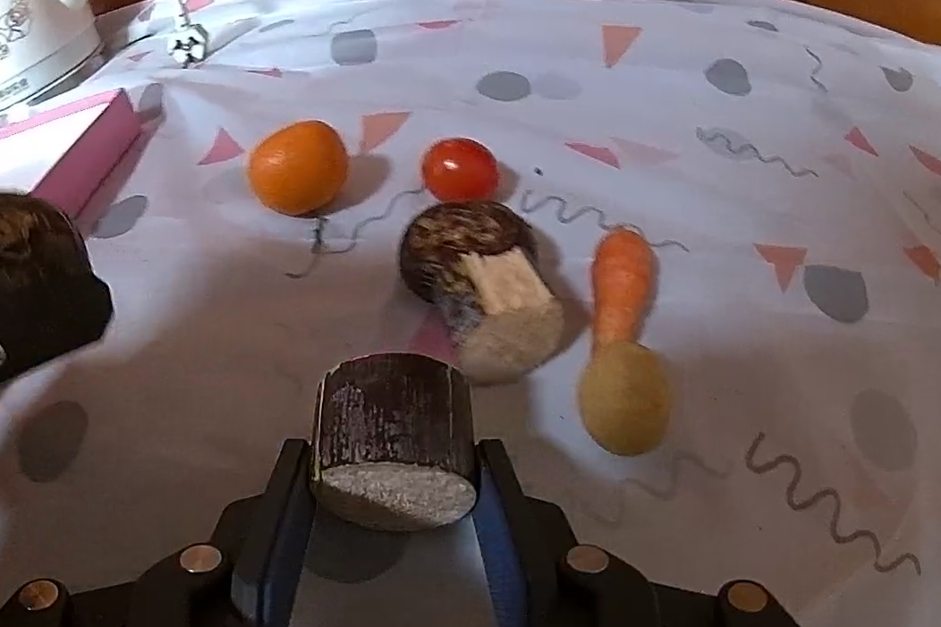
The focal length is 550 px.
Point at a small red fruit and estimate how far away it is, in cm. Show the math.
Location: (460, 168)
Edge pixels: (421, 169), (498, 169)
Size in the image = 498 - 421 = 77 px
Actual size ≈ 3.0 cm
Distance from the camera = focal length · actual size / size in the image = 550 · 3.0 / 77 = 21.4 cm
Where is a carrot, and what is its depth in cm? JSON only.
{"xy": [624, 269], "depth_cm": 15.8}
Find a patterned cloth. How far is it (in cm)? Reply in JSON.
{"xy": [843, 201], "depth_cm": 19.0}
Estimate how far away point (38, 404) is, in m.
0.162
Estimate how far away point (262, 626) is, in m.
0.067
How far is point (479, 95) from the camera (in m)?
0.278
